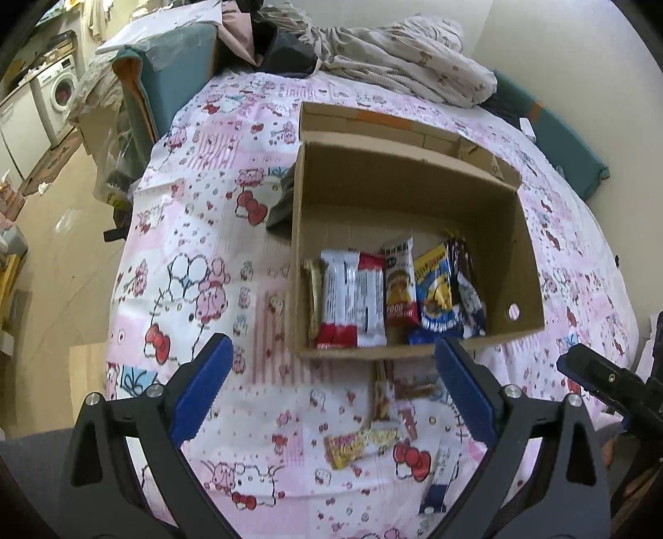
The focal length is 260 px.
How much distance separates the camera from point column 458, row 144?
39 centimeters
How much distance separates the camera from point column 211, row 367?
9 centimeters
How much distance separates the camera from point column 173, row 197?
32 centimeters
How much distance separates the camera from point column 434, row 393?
25 centimeters
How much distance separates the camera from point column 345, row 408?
23 centimeters
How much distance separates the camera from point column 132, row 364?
20 centimeters
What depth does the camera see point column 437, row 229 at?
33 centimeters
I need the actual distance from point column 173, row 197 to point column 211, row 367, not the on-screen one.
34 centimeters
